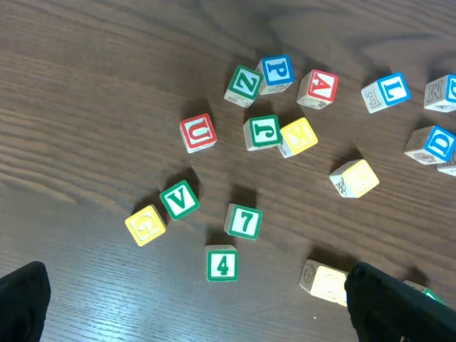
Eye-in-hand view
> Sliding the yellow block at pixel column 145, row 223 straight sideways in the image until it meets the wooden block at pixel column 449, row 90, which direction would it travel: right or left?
Right
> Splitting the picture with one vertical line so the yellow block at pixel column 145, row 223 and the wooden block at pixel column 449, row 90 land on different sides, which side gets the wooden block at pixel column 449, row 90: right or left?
Right
